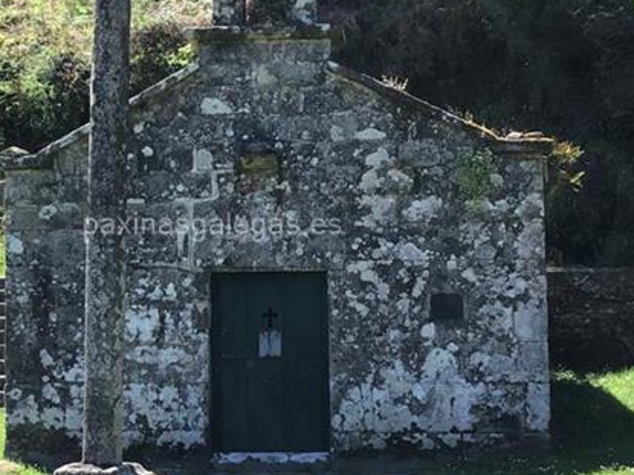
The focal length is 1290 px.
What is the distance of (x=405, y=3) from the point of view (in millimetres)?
26520

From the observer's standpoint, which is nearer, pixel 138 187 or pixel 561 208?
pixel 138 187

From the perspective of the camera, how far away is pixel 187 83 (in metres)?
14.3

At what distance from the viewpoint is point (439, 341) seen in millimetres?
14219

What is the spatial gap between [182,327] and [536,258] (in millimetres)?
3932

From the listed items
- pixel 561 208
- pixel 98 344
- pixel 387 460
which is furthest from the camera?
pixel 561 208

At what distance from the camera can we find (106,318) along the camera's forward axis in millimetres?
7964

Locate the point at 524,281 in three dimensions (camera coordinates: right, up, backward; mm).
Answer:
(2227, -477, -14178)

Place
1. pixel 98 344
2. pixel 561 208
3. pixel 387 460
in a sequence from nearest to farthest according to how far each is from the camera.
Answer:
pixel 98 344 < pixel 387 460 < pixel 561 208

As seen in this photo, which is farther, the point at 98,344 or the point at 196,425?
the point at 196,425

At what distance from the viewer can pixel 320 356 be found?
14.5 meters

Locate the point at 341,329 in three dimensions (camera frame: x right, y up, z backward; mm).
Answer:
(258, -1003, -14218)

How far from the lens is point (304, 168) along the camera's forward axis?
1425 cm

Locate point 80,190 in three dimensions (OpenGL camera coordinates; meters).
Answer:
(-2.65, 0.53, -14.28)

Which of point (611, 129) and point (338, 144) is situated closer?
point (338, 144)

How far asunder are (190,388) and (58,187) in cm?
268

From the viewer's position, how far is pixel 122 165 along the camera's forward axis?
8118mm

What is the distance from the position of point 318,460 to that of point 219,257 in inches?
97.0

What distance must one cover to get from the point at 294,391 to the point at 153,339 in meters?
1.68

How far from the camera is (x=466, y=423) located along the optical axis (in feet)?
46.6

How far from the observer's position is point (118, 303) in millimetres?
7977

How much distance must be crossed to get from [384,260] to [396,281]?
0.88 ft

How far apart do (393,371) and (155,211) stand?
317 centimetres
